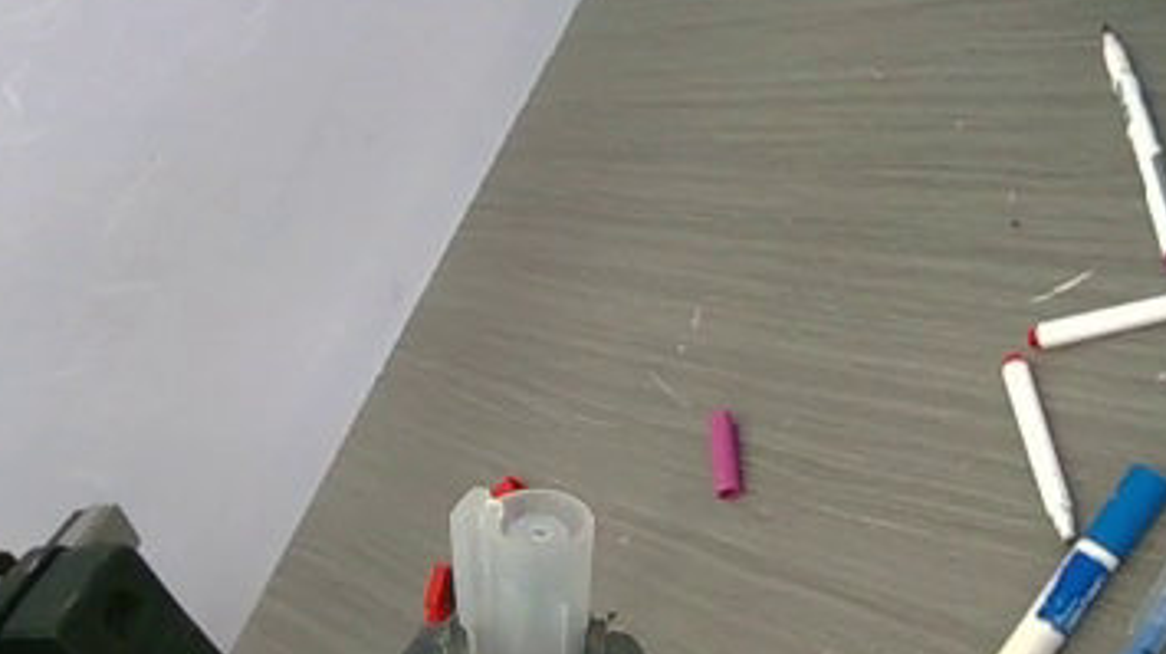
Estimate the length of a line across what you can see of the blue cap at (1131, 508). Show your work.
True span: about 3.1 cm
Opposite edges: (1105, 547), (1158, 471)
Apparent span = sqrt((1158 - 1105)^2 + (547 - 471)^2) = 93 px
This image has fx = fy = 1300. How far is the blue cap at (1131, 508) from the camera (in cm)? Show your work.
Depth = focal length * true span / apparent span = 1300 * 3.1 / 93 = 43.3 cm
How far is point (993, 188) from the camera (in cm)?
54.5
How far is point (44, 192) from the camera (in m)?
0.73
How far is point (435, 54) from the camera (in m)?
0.86
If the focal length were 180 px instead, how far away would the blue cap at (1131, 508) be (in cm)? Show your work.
Depth = focal length * true span / apparent span = 180 * 3.1 / 93 = 6.0 cm
